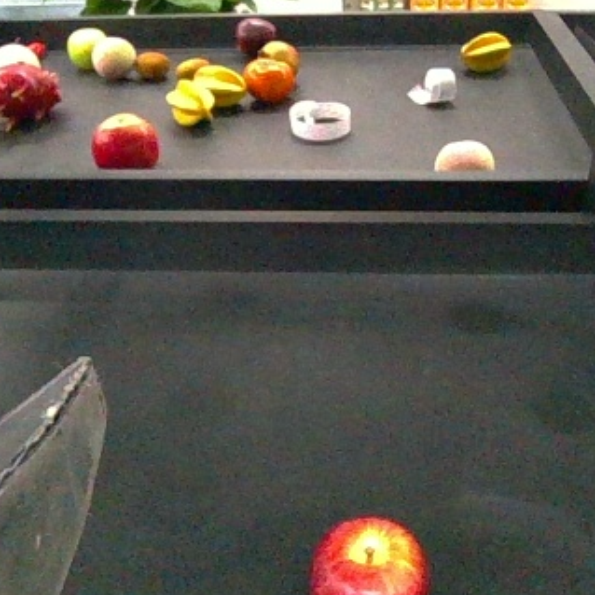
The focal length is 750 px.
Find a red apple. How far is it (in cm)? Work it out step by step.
Position in the image: (368, 579)
Opposite edges: (310, 582), (429, 582)
Size in the image = 429 − 310 = 119 px
Real size ≈ 7.6 cm
Distance = focal length × real size / size in the image = 750 × 7.6 / 119 = 47.9 cm
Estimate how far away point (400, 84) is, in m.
1.345
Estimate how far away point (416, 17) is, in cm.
152.2
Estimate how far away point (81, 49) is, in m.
1.435
